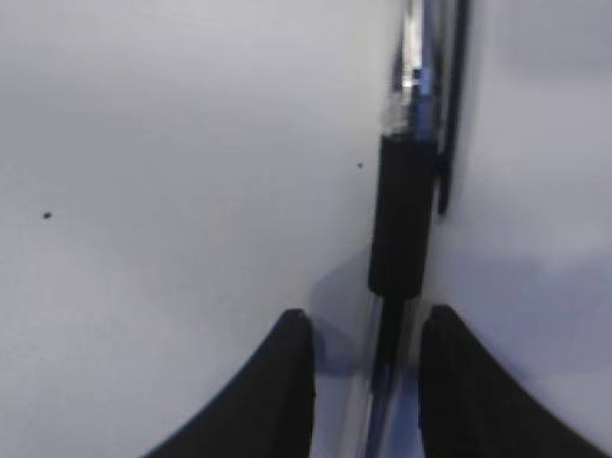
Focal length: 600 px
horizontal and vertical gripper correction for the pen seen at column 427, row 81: right: 1.2 cm, up: 4.8 cm
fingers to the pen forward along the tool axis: 0.9 cm
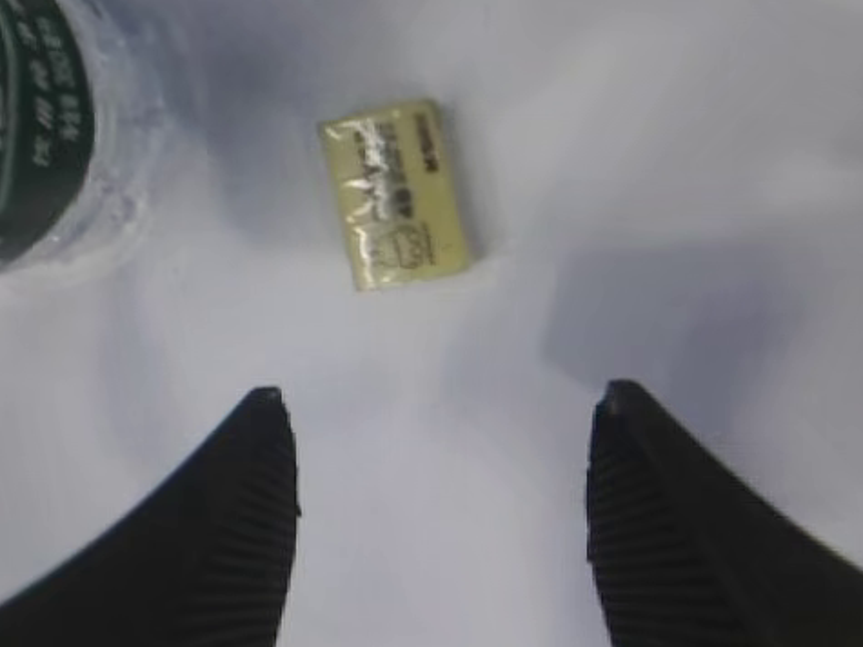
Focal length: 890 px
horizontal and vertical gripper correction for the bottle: left: 6.0 cm, up: 3.6 cm
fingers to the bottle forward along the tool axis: 2.6 cm
